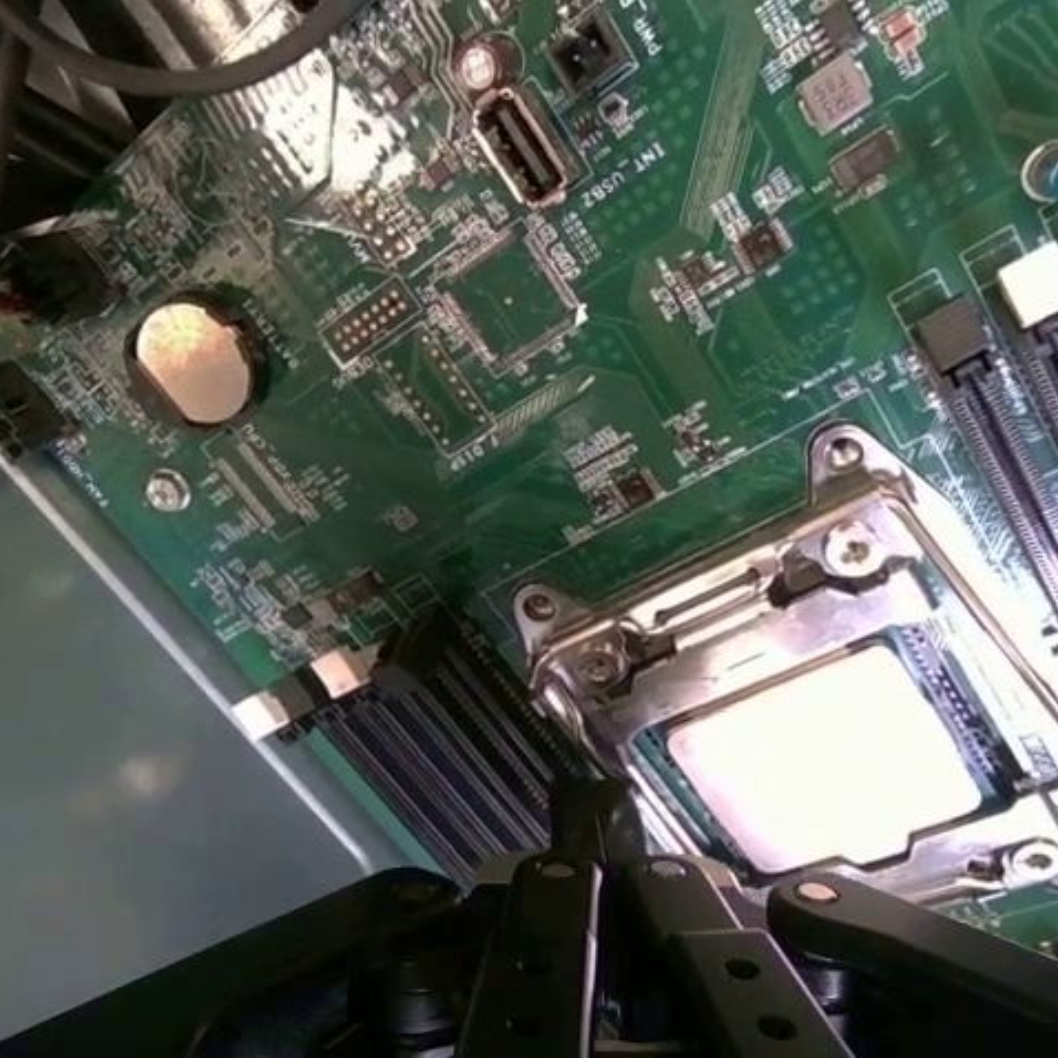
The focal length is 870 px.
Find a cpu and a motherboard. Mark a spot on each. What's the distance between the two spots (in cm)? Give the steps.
Cpu: at (837, 760), depth: about 14.7 cm
Motherboard: at (547, 284), depth: about 12.9 cm
Difference across the image: about 9.0 cm
Depth difference = 14.7 - 12.9 = 1.8 cm
Distance = sqrt(difference across the image^2 + depth difference^2) = sqrt(9.0^2 + 1.8^2) = 9.2 cm
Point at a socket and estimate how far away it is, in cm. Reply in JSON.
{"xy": [691, 638], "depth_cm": 14.4}
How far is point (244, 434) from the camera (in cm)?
15.2
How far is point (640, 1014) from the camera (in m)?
0.097
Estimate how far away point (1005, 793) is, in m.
0.148
